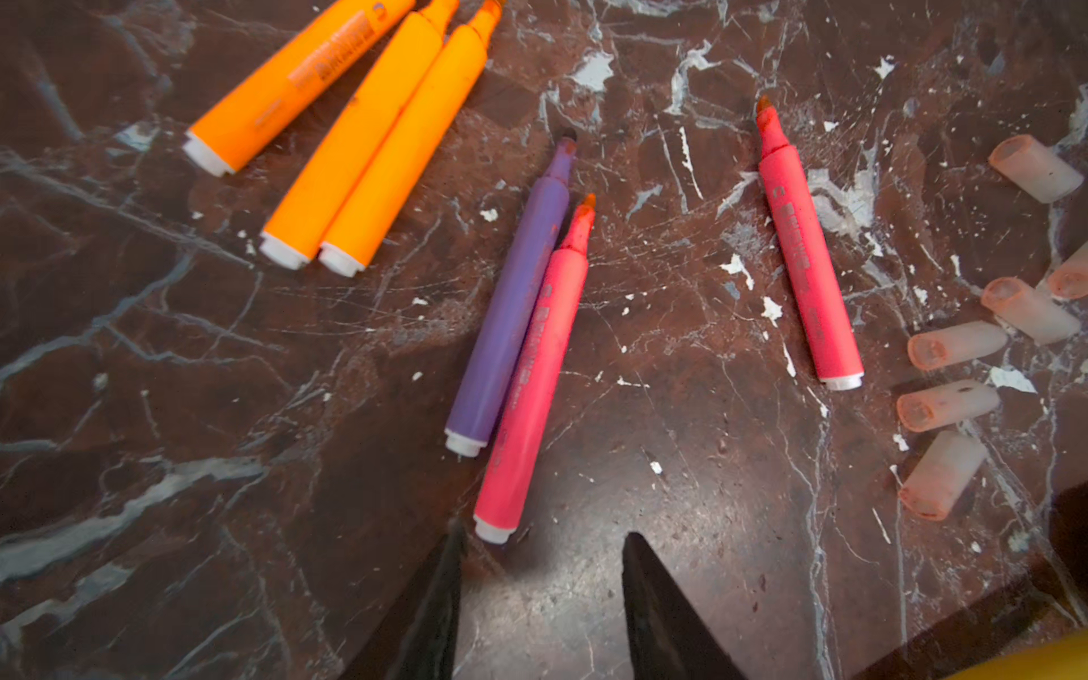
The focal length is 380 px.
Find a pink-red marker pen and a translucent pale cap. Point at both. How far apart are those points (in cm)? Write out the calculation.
Pink-red marker pen: at (814, 281), depth ≈ 15.9 cm
Translucent pale cap: at (938, 480), depth ≈ 15.9 cm
Difference across the image ≈ 9.4 cm
Depth difference = 15.9 − 15.9 = 0.0 cm
Total distance = √(difference across the image² + depth difference²) = √(9.4² + 0.0²) = 9.4 cm
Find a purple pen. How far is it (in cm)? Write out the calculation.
Pixel: (489, 372)
Edge pixels: (460, 454), (574, 133)
Apparent span = √((574 − 460)² + (454 − 133)²) = 341 px
Real span ≈ 12.3 cm
Depth = focal length × real span / apparent span = 380 × 12.3 / 341 = 13.7 cm
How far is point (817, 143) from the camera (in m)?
0.182
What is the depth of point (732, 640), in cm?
14.7
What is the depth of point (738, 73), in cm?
18.0
